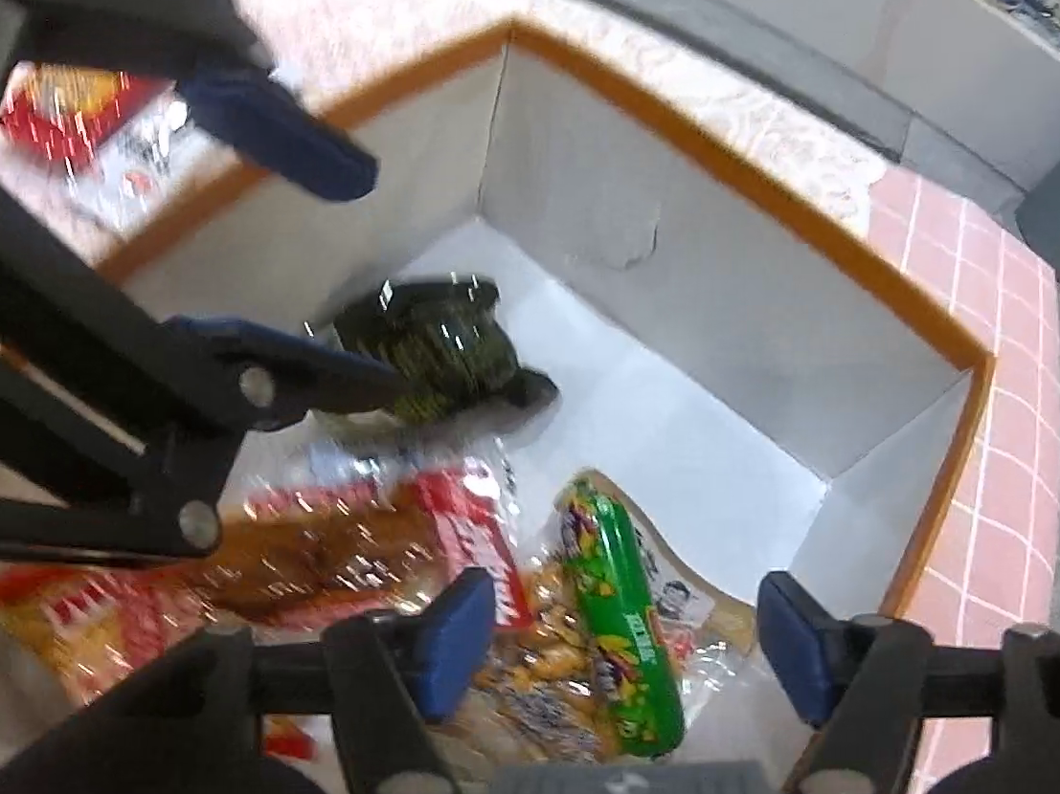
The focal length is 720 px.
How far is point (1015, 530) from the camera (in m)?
0.332
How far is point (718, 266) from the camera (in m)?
0.260
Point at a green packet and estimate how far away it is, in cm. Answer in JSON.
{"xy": [604, 570], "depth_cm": 21.4}
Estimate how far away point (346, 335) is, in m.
0.255
